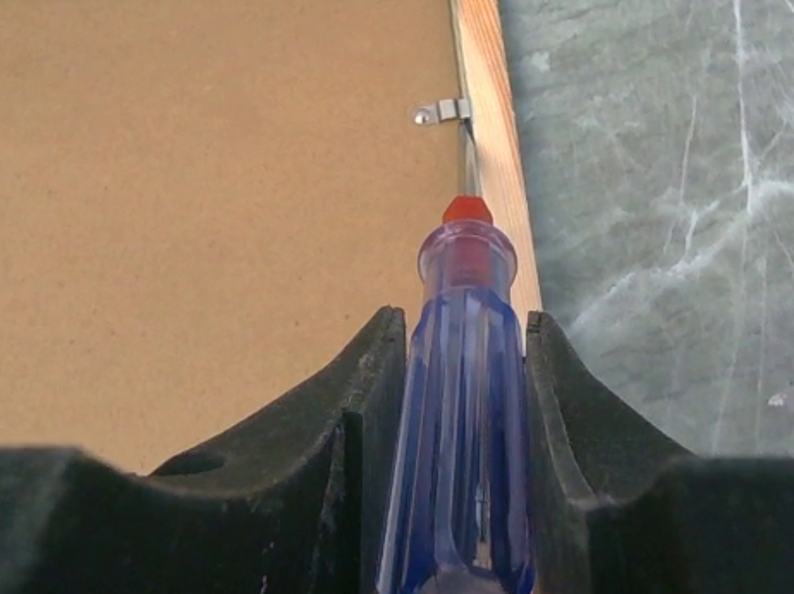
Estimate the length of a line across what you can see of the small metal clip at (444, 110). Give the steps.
Actual span: about 2.1 cm
Opposite edges: (414, 115), (470, 107)
Apparent span = sqrt((470 - 414)^2 + (115 - 107)^2) = 57 px
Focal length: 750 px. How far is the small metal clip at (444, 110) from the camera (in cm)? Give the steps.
Depth = focal length * actual span / apparent span = 750 * 2.1 / 57 = 27.6 cm
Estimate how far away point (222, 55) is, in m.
0.279
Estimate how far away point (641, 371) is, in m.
0.253
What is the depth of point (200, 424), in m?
0.239
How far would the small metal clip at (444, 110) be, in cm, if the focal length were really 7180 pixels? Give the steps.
Depth = focal length * actual span / apparent span = 7180 * 2.1 / 57 = 264.5 cm
